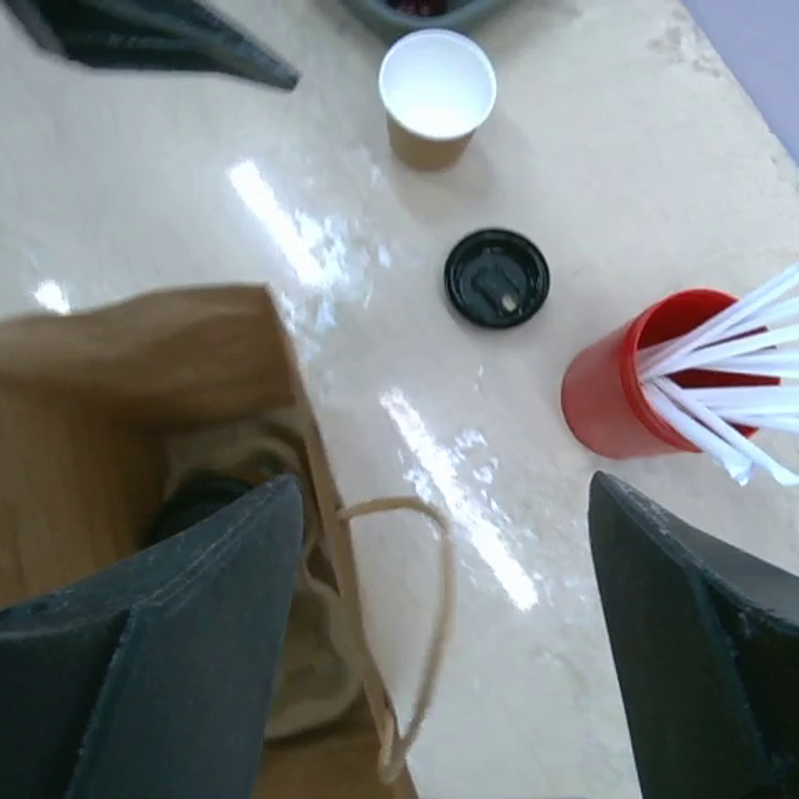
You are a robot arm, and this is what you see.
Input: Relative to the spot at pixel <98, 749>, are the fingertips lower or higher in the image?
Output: Higher
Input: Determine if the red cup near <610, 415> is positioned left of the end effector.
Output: No
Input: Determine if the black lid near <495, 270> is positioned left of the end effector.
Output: No
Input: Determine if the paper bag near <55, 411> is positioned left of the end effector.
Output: Yes
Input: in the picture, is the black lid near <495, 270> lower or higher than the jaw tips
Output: Higher
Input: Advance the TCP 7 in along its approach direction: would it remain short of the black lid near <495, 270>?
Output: Yes
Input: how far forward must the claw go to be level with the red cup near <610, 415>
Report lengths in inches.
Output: 8.6 in
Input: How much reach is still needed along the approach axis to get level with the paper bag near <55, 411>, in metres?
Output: 0.111 m
